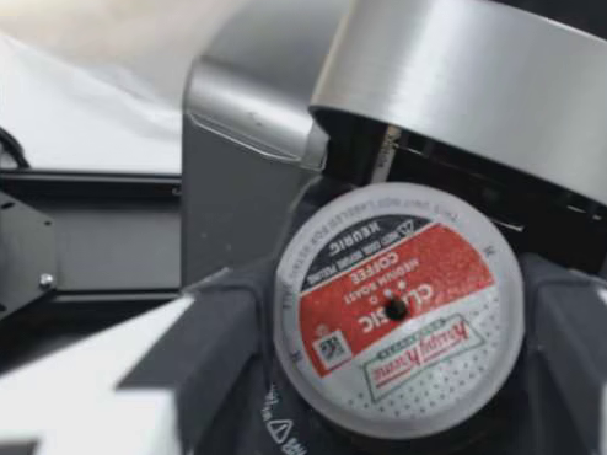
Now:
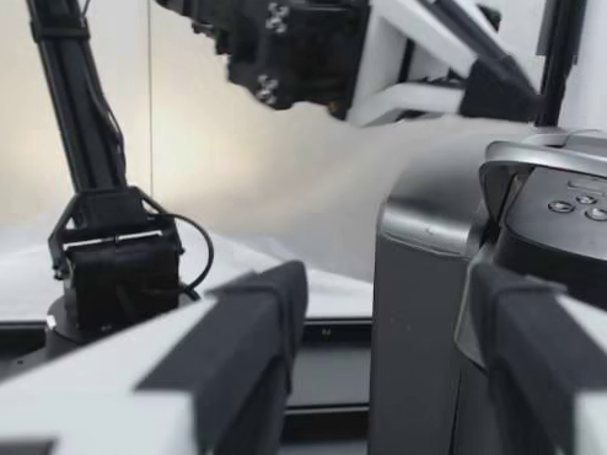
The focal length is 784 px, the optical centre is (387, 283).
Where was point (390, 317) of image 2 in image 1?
[201, 231]
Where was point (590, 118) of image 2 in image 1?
out of view
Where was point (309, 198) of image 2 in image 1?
[168, 20]
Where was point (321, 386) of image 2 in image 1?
[164, 262]
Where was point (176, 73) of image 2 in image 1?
out of view
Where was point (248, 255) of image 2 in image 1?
[94, 85]
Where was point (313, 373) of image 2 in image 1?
[157, 243]
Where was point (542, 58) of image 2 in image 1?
out of view
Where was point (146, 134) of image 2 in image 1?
out of view
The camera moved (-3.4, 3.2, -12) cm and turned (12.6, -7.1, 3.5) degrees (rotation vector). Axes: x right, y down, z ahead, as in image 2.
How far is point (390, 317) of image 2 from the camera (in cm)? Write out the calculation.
In image 1: (201, 231)
Lens distortion: small
Without the rotation = (201, 231) rotated by (-12.6, 7.1, -3.5) degrees = (303, 412)
Shift in y = 412 - 317 = 95 px
Pixels from centre = 412 - 283 = 129 px
Depth = (focal length * move down - pixels from centre * move ahead) / shift = (784 * 3.2 - 129 * (-12)) / 95 = (2508.8 - (-1548)) / 95 = 4056.8 / 95 = 42.7 cm
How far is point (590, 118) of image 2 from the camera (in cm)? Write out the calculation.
In image 1: out of view, so can't triangulate
Estimated depth: about 89.7 cm
